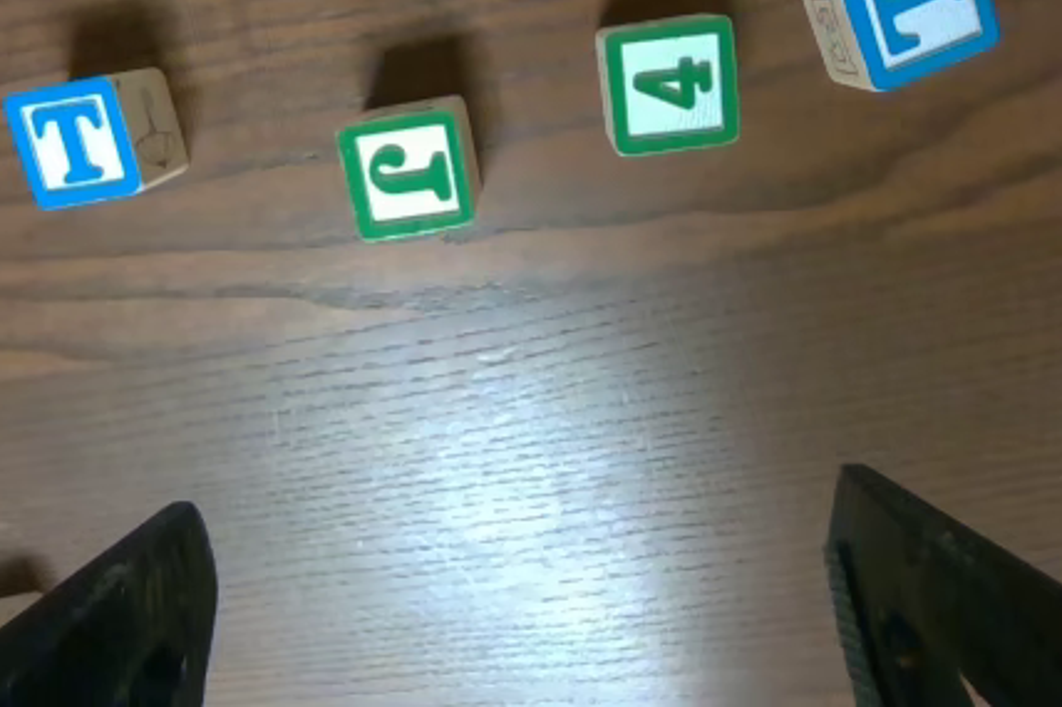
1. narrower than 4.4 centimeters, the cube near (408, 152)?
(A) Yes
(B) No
A
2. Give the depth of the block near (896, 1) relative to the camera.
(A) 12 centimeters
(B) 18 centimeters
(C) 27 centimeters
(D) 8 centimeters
B
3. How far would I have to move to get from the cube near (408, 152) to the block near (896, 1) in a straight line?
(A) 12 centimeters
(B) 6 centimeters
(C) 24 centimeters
A
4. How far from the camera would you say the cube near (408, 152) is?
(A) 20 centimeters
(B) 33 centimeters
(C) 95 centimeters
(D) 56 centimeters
A
